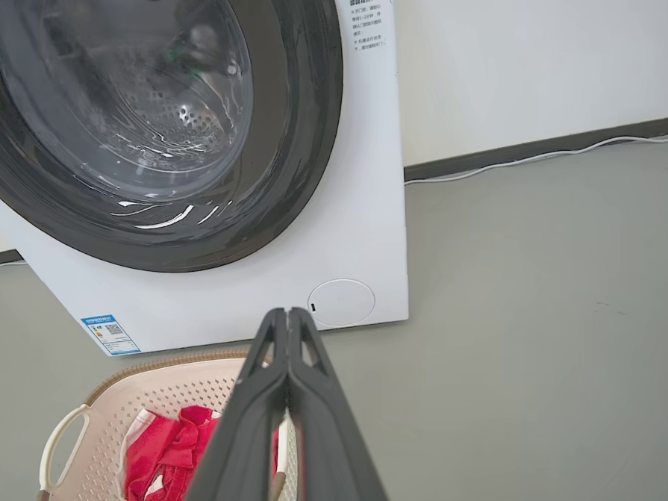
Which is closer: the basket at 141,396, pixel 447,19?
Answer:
The basket at 141,396 is in front.
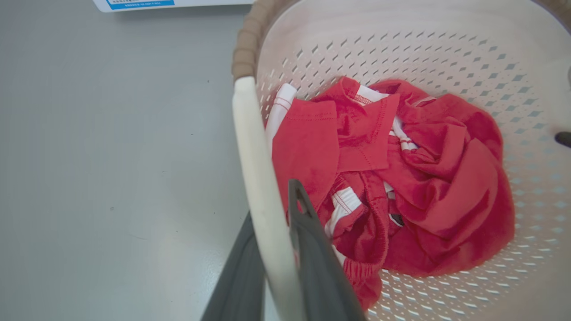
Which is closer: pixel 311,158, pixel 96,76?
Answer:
Pixel 311,158 is in front.
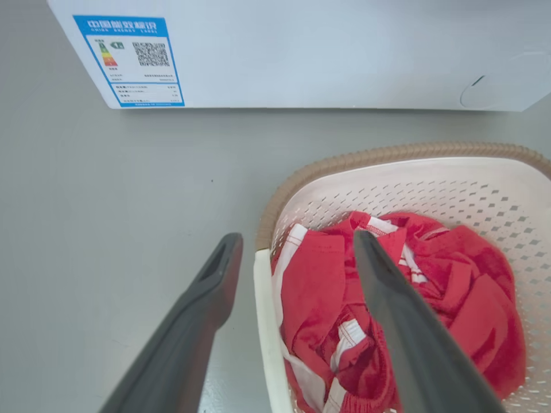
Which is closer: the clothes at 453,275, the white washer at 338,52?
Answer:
The clothes is in front.
